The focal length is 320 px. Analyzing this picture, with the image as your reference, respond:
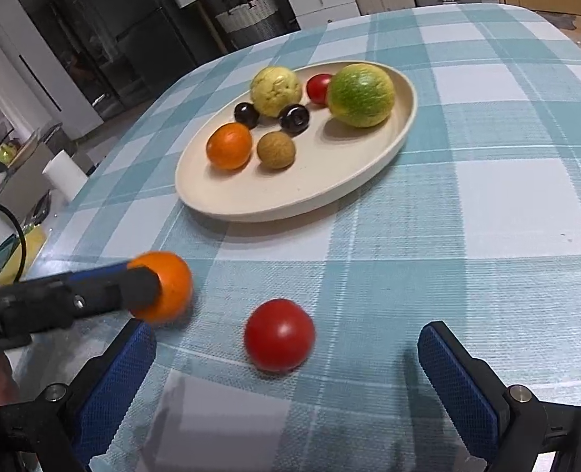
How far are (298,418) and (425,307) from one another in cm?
7.5

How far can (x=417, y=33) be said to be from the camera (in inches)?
13.12

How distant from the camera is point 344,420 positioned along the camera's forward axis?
0.118 m

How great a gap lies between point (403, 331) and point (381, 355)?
1.5 centimetres

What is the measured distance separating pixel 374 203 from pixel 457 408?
5.14 inches

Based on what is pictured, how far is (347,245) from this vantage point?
0.175 m

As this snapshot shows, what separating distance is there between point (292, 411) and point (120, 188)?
340mm

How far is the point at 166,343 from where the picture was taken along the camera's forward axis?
0.589ft

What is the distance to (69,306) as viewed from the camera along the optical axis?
118mm

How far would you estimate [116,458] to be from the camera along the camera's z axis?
0.449ft

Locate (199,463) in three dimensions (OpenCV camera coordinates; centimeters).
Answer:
(-4.4, 11.0, 12.4)

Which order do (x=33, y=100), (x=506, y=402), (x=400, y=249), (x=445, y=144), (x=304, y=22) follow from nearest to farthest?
(x=506, y=402) → (x=400, y=249) → (x=445, y=144) → (x=304, y=22) → (x=33, y=100)

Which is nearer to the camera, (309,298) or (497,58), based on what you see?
(309,298)

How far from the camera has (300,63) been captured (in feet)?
1.265

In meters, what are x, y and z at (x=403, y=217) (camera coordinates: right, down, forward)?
(0.063, -0.010, 0.172)

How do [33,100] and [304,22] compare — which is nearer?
[304,22]

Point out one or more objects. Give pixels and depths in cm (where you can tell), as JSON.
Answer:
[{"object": "plate", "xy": [297, 198]}, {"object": "red tomato", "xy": [279, 334], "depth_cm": 12.7}]

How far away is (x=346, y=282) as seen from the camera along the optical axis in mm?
161
